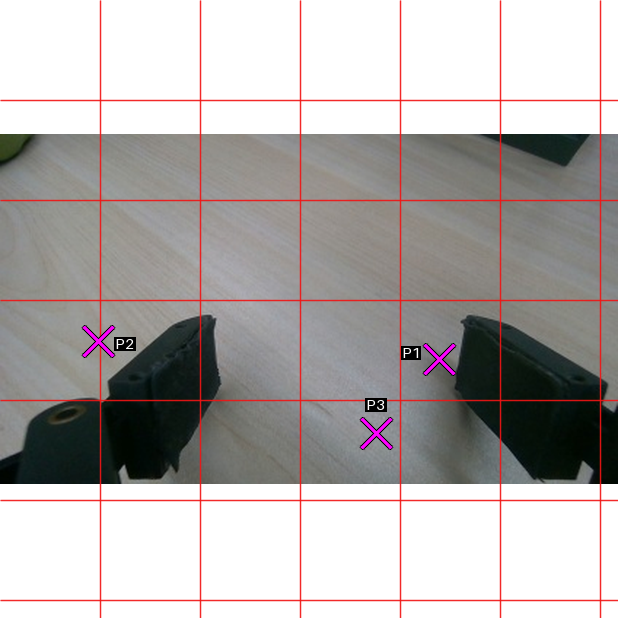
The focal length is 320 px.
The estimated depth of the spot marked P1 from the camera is 11 centimetres.
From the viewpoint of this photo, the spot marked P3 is 10 centimetres away.
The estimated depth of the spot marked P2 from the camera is 12 centimetres.
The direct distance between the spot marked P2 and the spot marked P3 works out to 10 centimetres.
